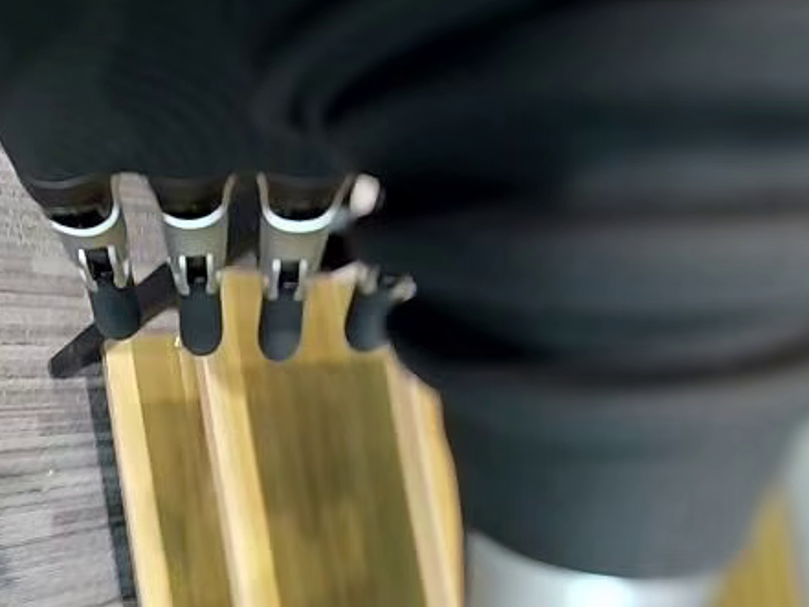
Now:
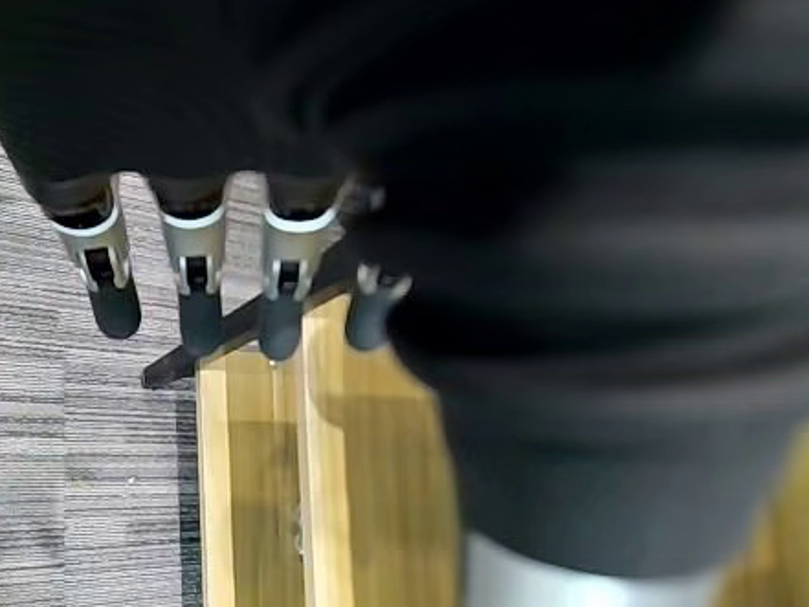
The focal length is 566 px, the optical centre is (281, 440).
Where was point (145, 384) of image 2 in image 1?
[53, 374]
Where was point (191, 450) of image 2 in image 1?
[108, 435]
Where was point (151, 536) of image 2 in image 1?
[78, 525]
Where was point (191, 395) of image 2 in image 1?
[101, 380]
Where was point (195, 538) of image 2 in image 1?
[121, 522]
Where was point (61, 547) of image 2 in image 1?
out of view
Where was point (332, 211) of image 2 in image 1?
on the gripper
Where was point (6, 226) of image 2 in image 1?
out of view
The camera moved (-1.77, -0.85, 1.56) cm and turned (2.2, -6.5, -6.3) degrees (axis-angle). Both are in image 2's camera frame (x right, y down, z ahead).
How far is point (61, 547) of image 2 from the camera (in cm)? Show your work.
Match in image 1: out of view, so can't triangulate
Estimated depth ≈ 60.5 cm
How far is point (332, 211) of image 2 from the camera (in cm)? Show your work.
Match in image 1: it moves with the camera, so can't triangulate
Estimated depth ≈ 11.9 cm
